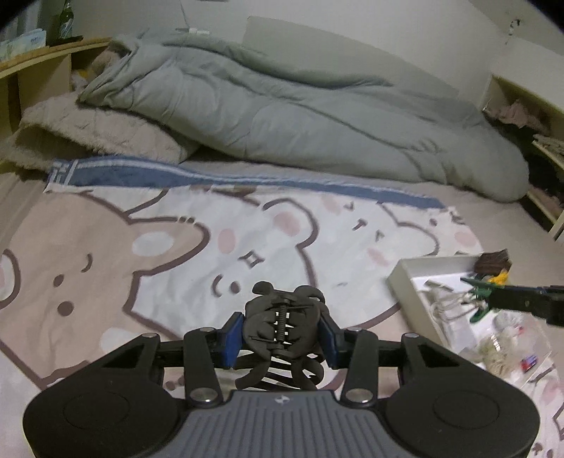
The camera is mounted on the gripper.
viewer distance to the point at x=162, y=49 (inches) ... 16.5
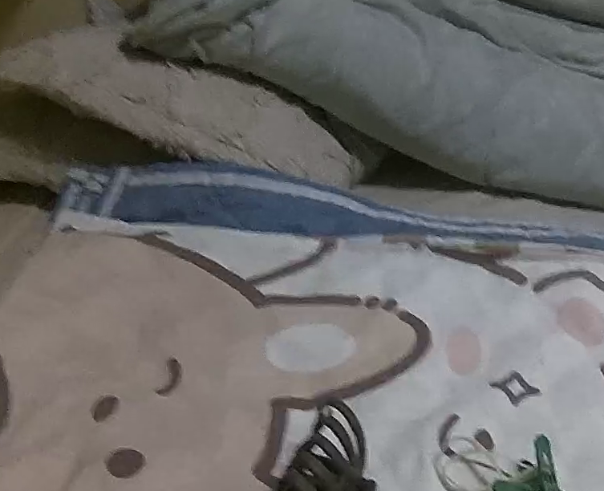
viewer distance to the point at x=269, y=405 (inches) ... 15.3
